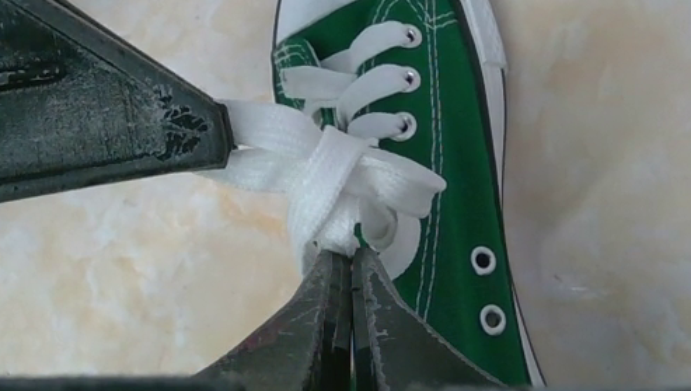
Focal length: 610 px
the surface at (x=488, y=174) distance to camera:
0.193 metres
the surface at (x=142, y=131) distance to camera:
0.124 metres
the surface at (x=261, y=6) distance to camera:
0.294 metres
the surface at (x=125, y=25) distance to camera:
0.341 metres
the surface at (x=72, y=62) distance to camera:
0.121 metres
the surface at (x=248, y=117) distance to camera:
0.140 metres
